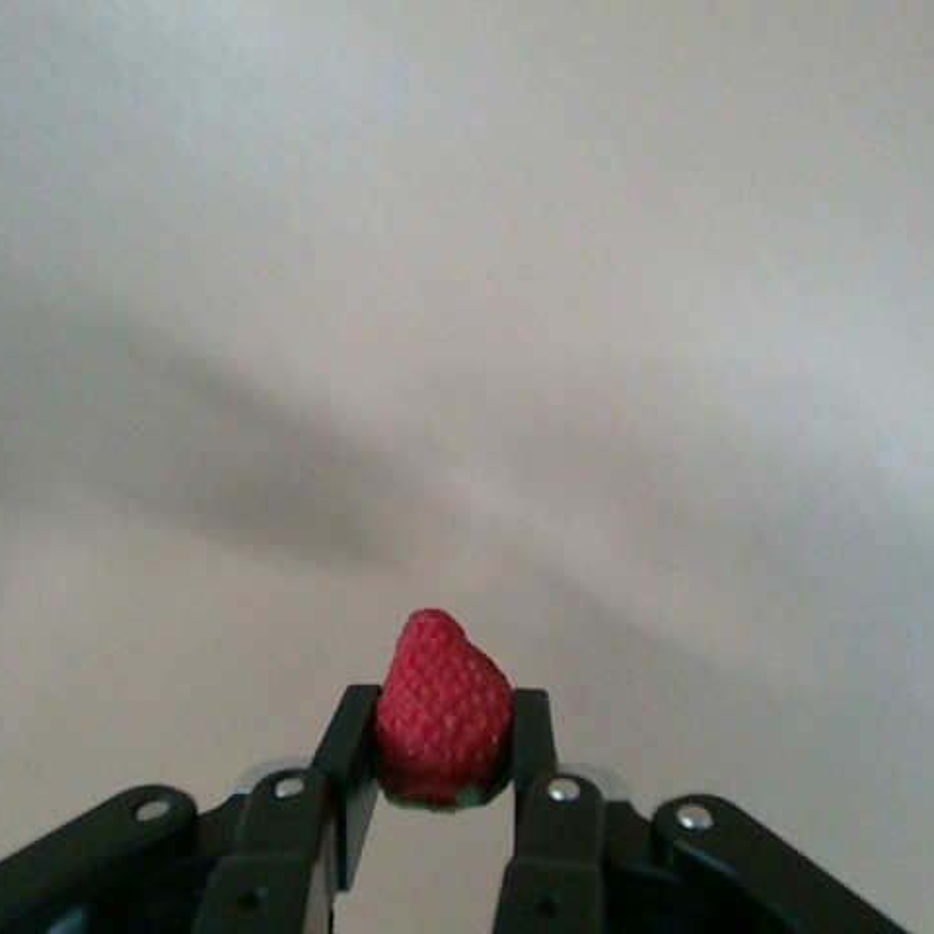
Operator: I'm curious how wide the strawberry at [442, 705] is.
Robot: 1.0 in
